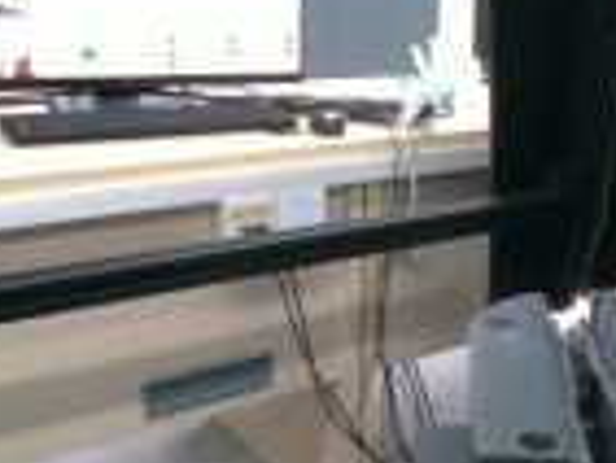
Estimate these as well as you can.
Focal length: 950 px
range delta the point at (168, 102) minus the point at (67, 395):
27 centimetres
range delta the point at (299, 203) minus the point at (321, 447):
-32 centimetres
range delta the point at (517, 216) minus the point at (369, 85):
-74 centimetres
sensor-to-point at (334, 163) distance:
145 centimetres
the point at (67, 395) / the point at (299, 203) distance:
43 centimetres
